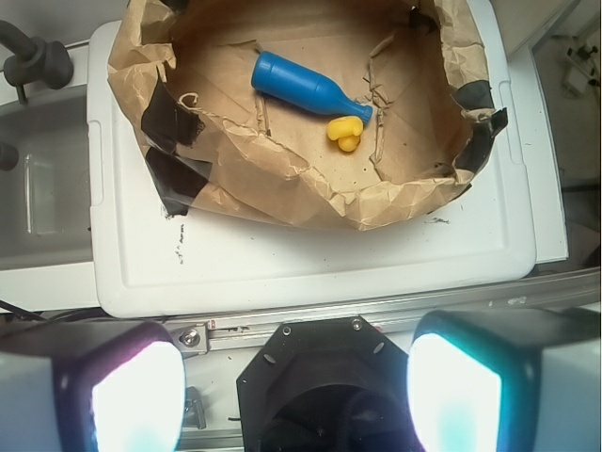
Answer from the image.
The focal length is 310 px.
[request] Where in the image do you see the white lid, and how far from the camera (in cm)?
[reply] x=282, y=263, 28.0 cm
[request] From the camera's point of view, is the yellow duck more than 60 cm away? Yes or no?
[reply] no
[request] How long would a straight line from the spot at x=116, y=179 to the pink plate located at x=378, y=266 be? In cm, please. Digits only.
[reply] pink plate not found
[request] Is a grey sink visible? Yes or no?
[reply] yes
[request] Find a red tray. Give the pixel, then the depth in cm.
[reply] not found
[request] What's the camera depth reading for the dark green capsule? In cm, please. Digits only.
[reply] dark green capsule not found
